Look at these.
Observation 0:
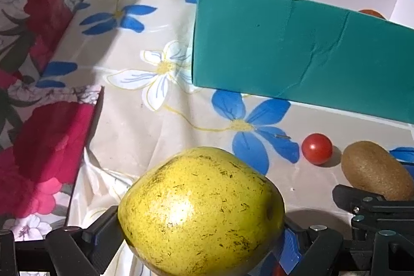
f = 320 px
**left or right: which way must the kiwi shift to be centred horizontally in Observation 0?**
left

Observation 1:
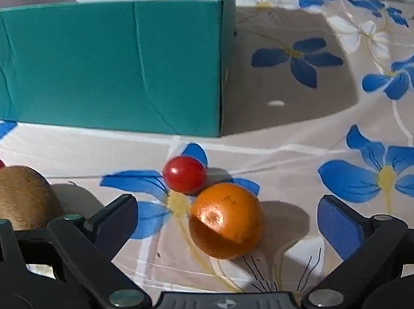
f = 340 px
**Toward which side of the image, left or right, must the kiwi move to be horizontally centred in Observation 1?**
right

